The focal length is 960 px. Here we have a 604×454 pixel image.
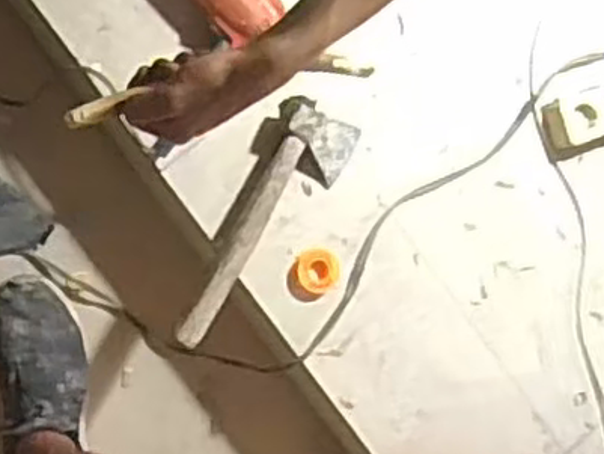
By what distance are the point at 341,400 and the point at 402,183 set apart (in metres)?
0.274

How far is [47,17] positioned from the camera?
1053 mm

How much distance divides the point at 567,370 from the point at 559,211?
0.656 ft

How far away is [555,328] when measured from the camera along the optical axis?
4.211ft

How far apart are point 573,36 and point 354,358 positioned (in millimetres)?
479

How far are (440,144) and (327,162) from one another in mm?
162

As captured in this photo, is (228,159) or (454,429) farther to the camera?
(454,429)

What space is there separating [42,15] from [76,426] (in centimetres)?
48.5

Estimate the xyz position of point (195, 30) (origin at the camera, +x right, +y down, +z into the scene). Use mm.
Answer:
(-125, -228, 1115)

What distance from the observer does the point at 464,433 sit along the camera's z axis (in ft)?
4.118

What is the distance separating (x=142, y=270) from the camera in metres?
1.239

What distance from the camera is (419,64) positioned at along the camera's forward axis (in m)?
1.205

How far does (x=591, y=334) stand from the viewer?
1.291m

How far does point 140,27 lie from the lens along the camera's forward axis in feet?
3.567

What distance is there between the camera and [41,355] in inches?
44.29

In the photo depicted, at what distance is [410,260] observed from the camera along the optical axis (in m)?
1.221

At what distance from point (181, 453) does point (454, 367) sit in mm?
362

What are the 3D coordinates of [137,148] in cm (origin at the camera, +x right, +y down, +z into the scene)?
(-19.3, -9.3, 112.2)

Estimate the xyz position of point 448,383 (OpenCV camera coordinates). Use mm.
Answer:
(176, 194, 1249)

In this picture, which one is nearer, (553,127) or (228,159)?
(228,159)
